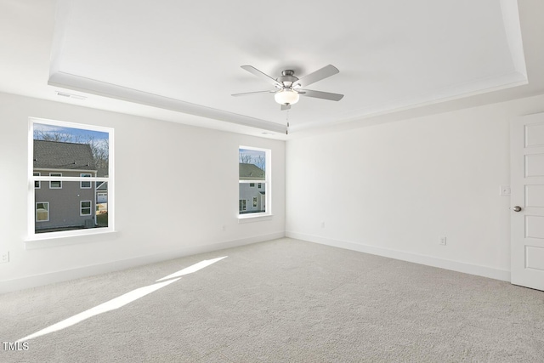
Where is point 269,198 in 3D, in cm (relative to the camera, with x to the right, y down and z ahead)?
(-5, 39, 630)

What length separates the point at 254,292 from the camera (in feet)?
10.4

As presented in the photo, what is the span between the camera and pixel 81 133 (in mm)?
3877

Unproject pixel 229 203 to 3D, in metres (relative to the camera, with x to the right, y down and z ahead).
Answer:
(-0.85, 0.44, 5.46)

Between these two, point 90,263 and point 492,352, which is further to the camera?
point 90,263

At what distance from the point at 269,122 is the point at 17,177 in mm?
3758

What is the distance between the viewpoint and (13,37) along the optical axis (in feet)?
6.57

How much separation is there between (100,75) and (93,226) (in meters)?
2.15

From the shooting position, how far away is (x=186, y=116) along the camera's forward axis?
421cm

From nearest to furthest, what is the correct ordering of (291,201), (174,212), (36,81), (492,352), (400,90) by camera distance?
(492,352) < (36,81) < (400,90) < (174,212) < (291,201)

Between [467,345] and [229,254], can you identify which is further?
[229,254]

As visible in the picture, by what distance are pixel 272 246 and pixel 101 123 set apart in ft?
11.8

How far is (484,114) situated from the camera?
3.76 metres

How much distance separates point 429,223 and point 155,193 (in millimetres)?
4320

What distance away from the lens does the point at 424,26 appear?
6.98 ft

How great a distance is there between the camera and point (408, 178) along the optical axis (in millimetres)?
4527

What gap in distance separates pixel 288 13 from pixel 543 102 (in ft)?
11.3

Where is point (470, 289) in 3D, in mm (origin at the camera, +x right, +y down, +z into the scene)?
(2341, 1273, 3268)

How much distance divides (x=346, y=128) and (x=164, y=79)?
3314 mm

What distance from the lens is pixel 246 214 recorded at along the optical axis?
593 centimetres

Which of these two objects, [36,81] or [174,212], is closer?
[36,81]

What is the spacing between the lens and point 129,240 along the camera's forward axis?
13.6ft

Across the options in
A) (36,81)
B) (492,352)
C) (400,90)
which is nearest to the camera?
(492,352)
